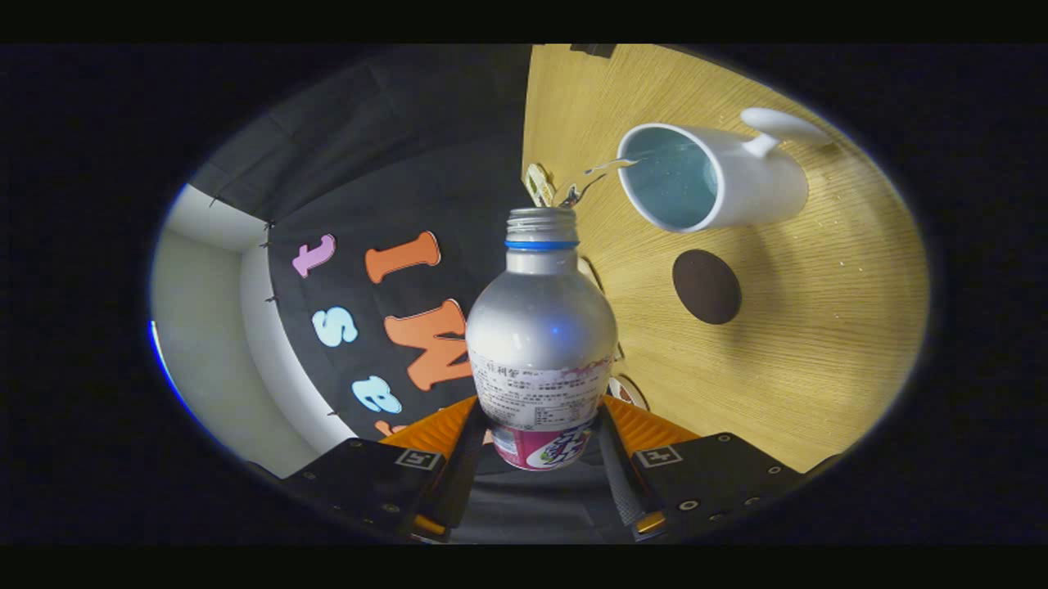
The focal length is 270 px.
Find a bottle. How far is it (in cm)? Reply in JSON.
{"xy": [540, 324], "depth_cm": 8.6}
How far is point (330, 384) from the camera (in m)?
0.768
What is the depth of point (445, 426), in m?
0.103
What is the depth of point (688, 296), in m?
0.225
